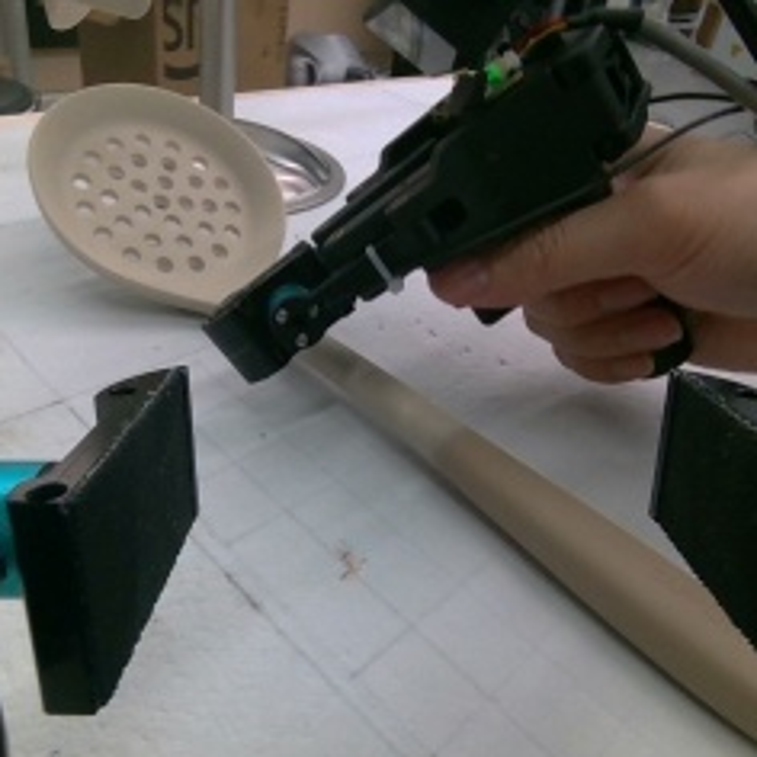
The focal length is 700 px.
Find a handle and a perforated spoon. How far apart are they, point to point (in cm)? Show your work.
Handle: at (646, 598), depth ≈ 16.5 cm
Perforated spoon: at (152, 181), depth ≈ 28.7 cm
Offset in the image plane ≈ 20.4 cm
Depth offset = 28.7 - 16.5 = 12.2 cm
Distance = √(offset in the image plane² + depth offset²) = √(20.4² + 12.2²) = 23.8 cm
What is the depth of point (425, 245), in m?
0.18
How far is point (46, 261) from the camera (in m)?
0.28
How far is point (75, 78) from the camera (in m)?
2.11
